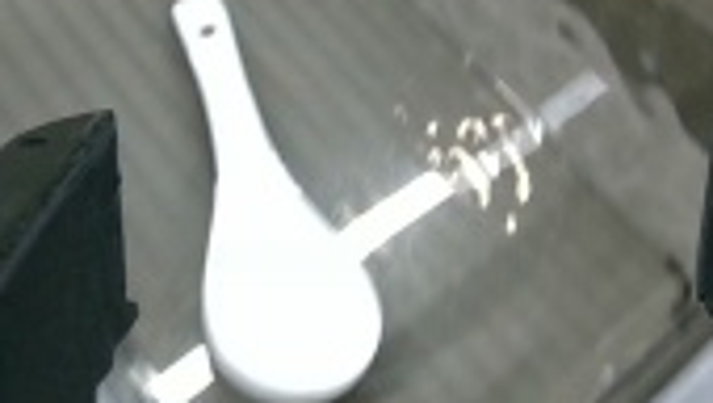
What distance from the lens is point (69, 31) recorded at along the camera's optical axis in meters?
0.276

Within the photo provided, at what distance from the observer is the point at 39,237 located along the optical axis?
75 mm

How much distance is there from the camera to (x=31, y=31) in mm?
274

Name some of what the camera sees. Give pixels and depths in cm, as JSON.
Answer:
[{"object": "spoon", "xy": [278, 249], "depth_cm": 23.7}]

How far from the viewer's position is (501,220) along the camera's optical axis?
0.882 feet

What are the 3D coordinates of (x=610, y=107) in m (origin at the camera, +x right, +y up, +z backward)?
(0.071, 0.027, -0.255)

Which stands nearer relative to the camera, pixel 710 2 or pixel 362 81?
pixel 710 2

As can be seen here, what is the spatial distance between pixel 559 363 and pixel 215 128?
114 millimetres

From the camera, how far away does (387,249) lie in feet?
0.853

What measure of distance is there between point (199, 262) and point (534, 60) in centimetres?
11.4

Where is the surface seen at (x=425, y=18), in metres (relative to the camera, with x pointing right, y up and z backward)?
(0.023, 0.061, -0.298)

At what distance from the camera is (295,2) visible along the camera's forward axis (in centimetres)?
29.4

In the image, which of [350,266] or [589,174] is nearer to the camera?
[350,266]

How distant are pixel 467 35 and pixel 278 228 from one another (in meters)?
0.096

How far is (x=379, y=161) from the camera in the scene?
272 mm

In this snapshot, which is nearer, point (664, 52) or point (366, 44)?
point (664, 52)

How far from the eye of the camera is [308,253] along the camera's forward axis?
0.239m

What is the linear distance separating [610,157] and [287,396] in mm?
120
